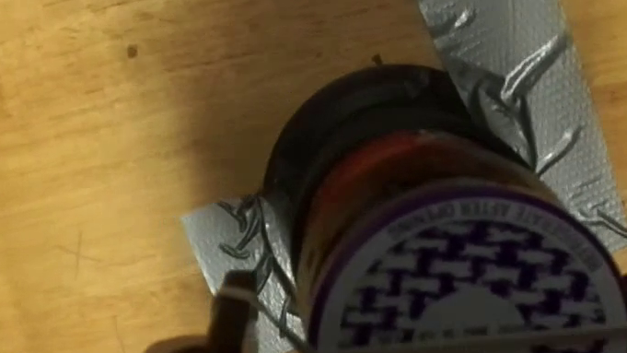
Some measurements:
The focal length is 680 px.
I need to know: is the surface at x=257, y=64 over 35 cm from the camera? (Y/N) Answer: N
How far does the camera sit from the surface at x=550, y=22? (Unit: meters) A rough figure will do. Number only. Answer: 0.25
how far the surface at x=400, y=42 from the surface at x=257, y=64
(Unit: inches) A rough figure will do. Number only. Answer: 2
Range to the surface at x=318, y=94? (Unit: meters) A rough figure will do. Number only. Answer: 0.26
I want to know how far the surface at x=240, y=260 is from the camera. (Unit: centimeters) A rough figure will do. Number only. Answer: 27
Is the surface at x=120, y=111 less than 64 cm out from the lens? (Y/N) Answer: Y
